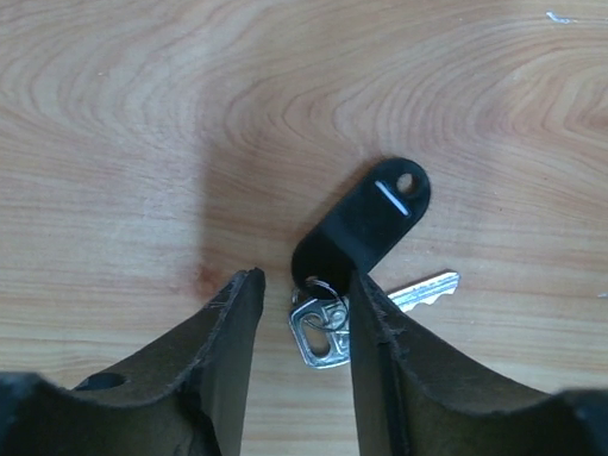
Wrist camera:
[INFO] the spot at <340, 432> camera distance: 16.7 centimetres
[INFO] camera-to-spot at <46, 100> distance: 13.7 centimetres
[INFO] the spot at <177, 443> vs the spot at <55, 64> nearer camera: the spot at <177, 443>
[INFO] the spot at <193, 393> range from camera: 7.6 centimetres
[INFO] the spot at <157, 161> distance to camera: 14.3 centimetres
